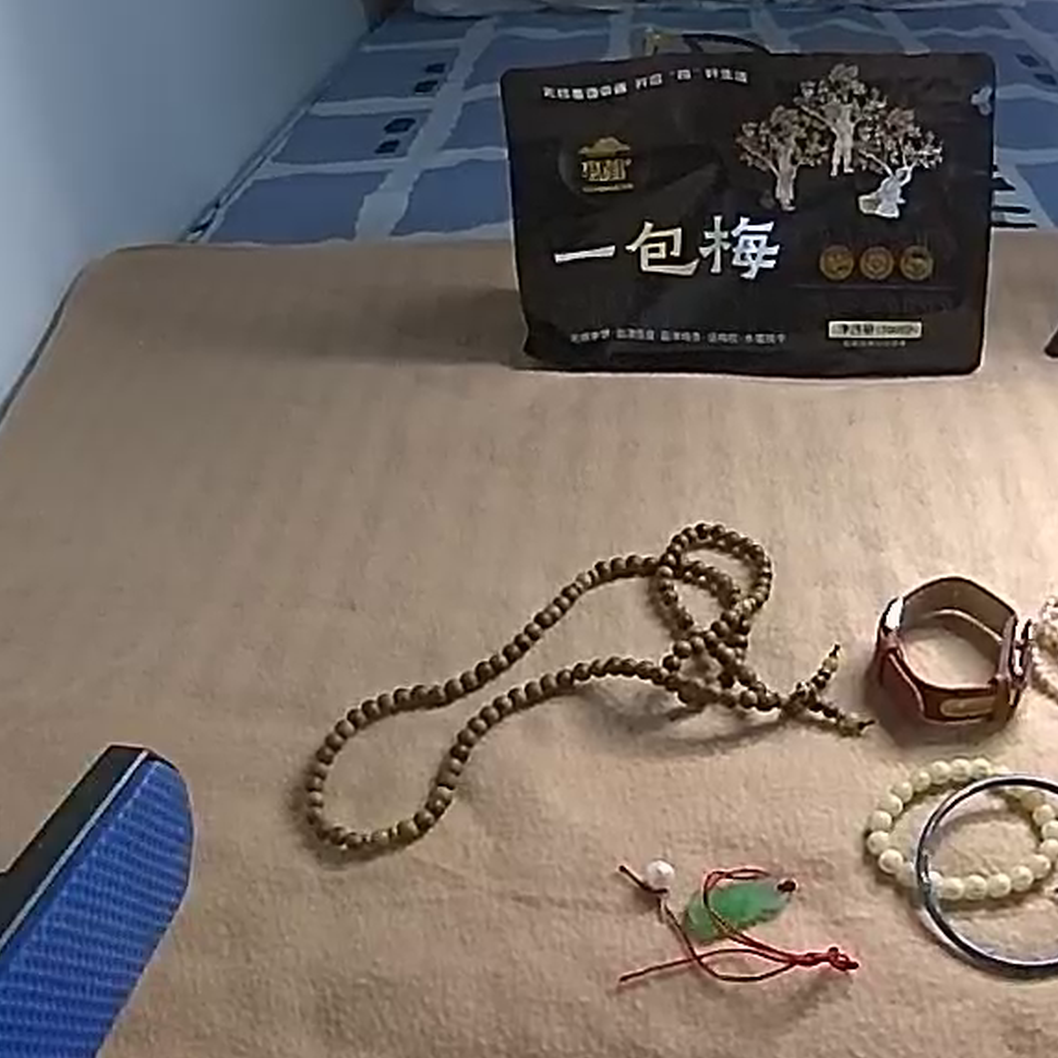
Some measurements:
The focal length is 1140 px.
Q: Does the black snack bag located at column 772, row 213 measure less than 8cm from side to side?
A: No.
Q: From the camera's point of view, is the black snack bag located at column 772, row 213 or the brown-strap watch located at column 957, row 604 farther away?
A: The black snack bag.
Q: What's the end-to-end length of the black snack bag located at column 772, row 213? (in cm)
A: 23.3cm.
